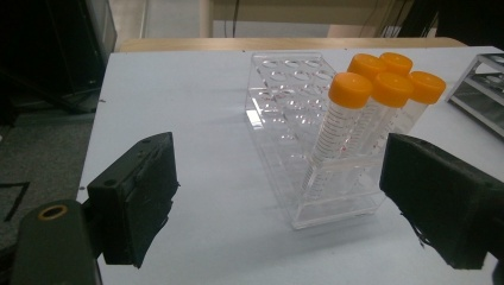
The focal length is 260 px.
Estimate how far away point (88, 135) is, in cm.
118.8
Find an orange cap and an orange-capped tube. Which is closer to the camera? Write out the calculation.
Orange cap: pixel (351, 89), depth ≈ 13.1 cm
Orange-capped tube: pixel (397, 62), depth ≈ 16.2 cm
Compare the depths: 13.1 < 16.2
Answer: orange cap
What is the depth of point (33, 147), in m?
1.10
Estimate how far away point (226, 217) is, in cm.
20.4
